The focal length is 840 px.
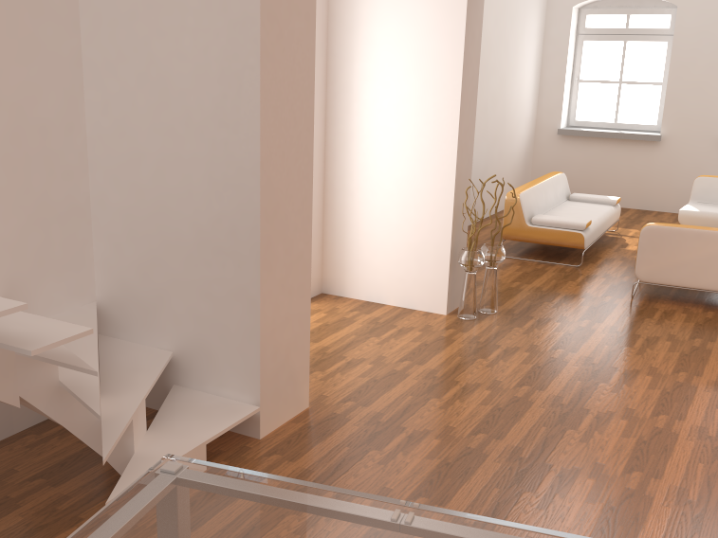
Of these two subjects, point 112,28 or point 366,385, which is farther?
point 366,385

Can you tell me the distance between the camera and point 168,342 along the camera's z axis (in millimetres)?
4521

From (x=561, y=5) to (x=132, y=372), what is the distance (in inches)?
362

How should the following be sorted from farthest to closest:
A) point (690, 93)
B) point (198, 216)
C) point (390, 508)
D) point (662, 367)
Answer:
point (690, 93) → point (662, 367) → point (198, 216) → point (390, 508)

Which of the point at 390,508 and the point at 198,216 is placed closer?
the point at 390,508

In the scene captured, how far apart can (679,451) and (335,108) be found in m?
3.67

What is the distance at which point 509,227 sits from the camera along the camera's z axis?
848cm

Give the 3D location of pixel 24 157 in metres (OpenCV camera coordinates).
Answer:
(-1.66, -0.55, 4.13)

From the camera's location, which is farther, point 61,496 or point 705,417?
point 705,417

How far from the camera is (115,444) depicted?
11.3 ft

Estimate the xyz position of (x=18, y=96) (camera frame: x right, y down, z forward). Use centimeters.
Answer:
(-165, -84, 405)

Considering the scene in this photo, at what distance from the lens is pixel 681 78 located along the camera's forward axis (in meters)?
11.0

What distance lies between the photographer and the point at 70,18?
428cm

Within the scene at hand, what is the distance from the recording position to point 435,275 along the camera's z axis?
658 centimetres

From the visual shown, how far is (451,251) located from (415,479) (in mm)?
2782

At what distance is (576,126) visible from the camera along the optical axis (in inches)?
476

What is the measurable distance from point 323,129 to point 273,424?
2996mm

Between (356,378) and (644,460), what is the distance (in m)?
1.77

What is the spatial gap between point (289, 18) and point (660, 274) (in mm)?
4302

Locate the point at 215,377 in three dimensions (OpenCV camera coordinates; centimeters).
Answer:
(-76, 58, 441)

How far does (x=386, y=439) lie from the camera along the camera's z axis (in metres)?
4.43

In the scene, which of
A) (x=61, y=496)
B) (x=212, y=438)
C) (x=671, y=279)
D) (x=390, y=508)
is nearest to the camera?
(x=390, y=508)

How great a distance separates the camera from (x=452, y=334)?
6.15 metres
